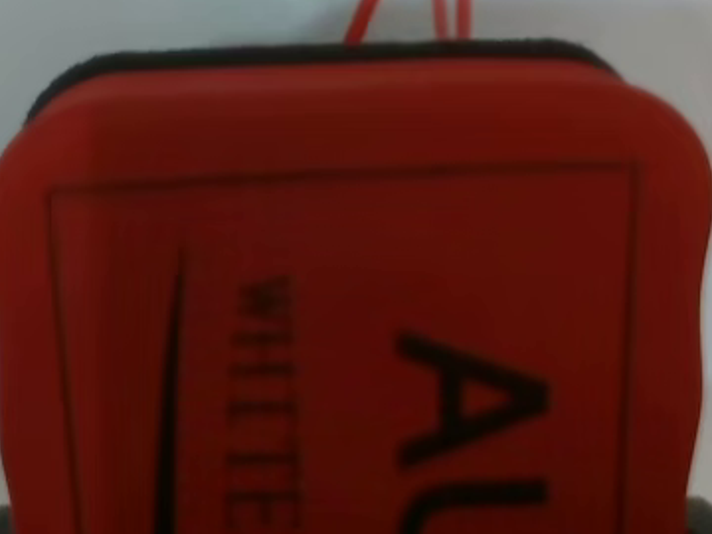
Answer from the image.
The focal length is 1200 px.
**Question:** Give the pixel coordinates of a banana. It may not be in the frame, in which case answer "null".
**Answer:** null

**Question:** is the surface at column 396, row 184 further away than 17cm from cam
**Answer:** No

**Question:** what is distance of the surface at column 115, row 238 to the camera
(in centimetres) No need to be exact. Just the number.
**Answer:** 8

